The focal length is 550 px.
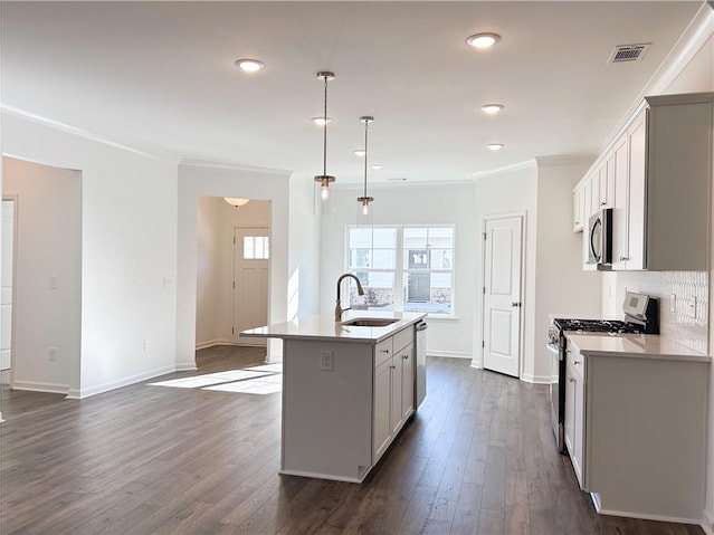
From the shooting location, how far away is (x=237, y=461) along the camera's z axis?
359 cm

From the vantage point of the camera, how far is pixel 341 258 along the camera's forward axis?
848cm

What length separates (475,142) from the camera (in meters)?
5.39

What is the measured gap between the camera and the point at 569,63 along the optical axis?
3240 millimetres

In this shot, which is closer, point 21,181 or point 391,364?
point 391,364

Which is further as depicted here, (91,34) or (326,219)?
(326,219)

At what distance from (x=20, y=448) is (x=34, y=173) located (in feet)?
9.39

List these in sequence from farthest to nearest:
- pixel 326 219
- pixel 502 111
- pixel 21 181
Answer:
pixel 326 219
pixel 21 181
pixel 502 111

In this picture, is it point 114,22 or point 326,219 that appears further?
point 326,219

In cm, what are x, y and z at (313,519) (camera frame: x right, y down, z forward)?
(-22, 128, 279)

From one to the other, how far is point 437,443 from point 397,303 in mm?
4233

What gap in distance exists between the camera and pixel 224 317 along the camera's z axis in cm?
883

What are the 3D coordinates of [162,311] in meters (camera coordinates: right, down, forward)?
(-2.26, 0.51, 6.38)

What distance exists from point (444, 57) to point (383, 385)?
204 cm

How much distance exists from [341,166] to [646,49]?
4.26 metres

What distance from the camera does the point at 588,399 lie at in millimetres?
2882

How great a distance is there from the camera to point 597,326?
12.6 ft

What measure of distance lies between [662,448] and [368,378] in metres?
1.58

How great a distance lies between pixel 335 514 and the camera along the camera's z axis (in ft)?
9.37

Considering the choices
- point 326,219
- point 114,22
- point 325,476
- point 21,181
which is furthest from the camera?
point 326,219

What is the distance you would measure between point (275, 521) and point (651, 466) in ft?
6.33

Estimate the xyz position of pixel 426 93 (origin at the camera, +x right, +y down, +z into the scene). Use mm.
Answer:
(484, -1218, 3838)

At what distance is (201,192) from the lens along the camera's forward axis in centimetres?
678
